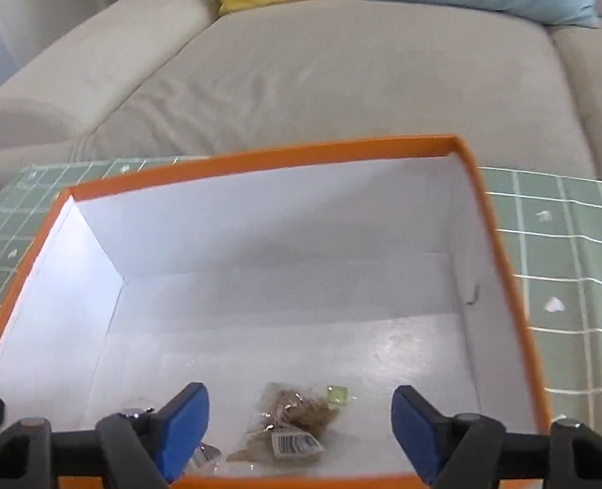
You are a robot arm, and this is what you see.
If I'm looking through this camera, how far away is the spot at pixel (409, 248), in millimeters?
355 millimeters.
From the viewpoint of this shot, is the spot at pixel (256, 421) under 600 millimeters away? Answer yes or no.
Yes.
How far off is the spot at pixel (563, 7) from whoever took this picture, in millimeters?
637 millimeters.
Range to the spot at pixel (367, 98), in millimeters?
544 millimeters.
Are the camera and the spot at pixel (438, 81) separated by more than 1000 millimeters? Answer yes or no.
No.
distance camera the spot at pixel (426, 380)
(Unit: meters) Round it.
0.29 meters.
